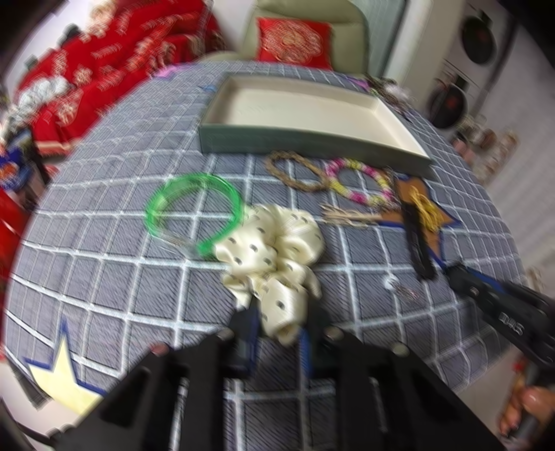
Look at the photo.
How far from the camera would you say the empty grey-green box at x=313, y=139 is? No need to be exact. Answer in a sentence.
The camera is 19 centimeters from the empty grey-green box at x=313, y=139.
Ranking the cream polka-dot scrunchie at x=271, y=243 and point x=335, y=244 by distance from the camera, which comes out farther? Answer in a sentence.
The more distant is point x=335, y=244.
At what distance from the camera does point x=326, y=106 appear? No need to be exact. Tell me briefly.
Roughly 30 centimeters from the viewpoint.
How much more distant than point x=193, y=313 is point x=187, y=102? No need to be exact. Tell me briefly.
About 15 centimeters further away.
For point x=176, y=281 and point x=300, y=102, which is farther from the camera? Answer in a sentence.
Point x=300, y=102 is more distant.
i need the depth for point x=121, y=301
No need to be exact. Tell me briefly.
Looks like 11 centimeters.
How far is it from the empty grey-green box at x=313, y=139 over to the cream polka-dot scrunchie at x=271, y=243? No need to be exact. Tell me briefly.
Close to 13 centimeters.
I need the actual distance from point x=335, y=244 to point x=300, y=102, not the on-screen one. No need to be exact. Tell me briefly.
Approximately 26 centimeters.
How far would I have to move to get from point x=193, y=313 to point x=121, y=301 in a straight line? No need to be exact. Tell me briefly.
roughly 6 centimeters
